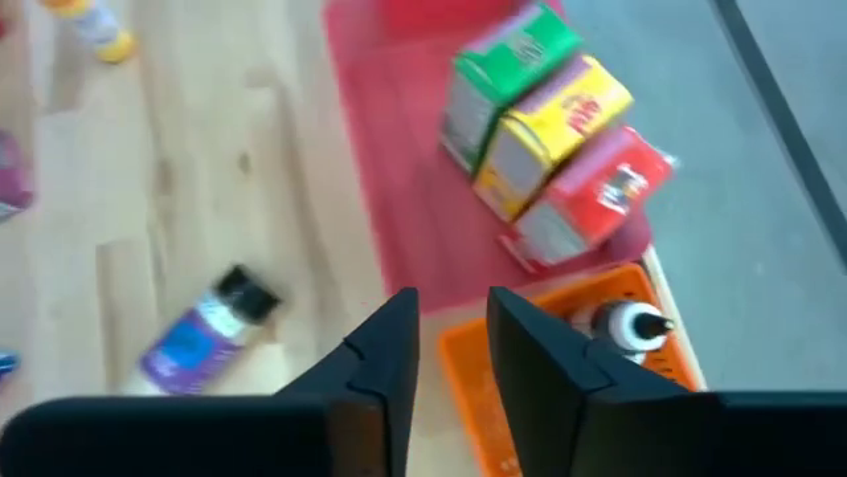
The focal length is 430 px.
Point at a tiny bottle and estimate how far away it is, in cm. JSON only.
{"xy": [187, 359], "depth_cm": 28.6}
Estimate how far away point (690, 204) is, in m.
0.995
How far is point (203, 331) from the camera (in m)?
0.289
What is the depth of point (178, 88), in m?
0.383
